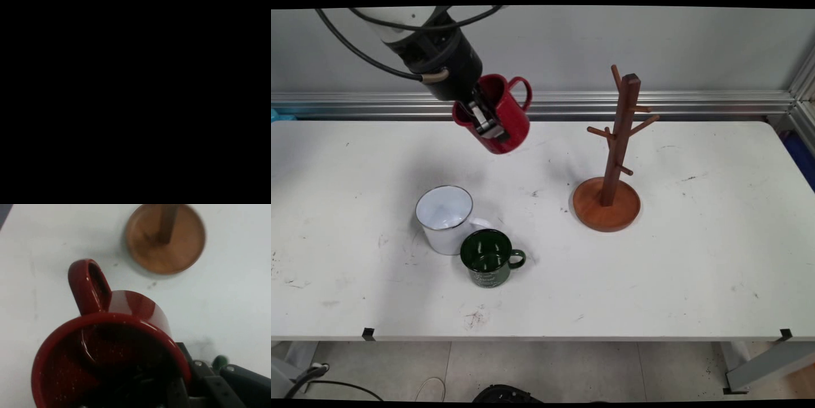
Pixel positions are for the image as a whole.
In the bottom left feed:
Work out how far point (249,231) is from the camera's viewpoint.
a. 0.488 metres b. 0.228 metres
a
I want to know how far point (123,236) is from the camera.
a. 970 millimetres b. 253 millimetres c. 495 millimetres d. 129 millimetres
c
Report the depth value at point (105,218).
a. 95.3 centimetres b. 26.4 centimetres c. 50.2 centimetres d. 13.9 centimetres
c
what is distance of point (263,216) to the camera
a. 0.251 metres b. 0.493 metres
b
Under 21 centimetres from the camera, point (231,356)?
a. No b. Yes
a
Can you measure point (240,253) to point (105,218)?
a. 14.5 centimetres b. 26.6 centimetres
b
